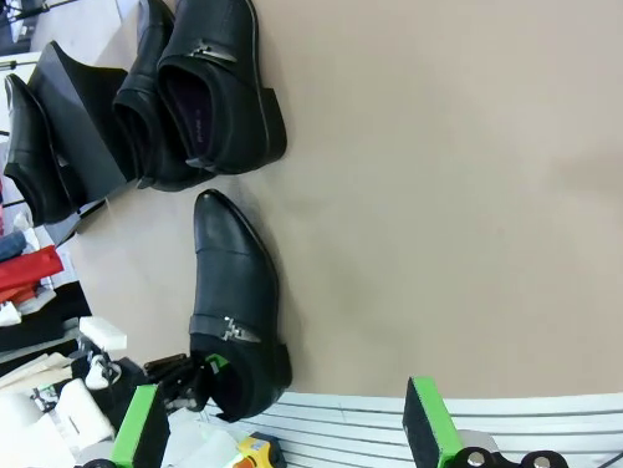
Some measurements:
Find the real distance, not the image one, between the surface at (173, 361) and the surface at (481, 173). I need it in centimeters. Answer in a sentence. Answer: The actual distance between the surface at (173, 361) and the surface at (481, 173) is close to 39.8 centimeters.
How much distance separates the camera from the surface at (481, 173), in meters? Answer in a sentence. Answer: From the lens, the surface at (481, 173) is about 0.343 meters away.
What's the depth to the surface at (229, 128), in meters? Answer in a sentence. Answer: The depth of the surface at (229, 128) is 0.407 meters.
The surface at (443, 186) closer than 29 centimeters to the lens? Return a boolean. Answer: false
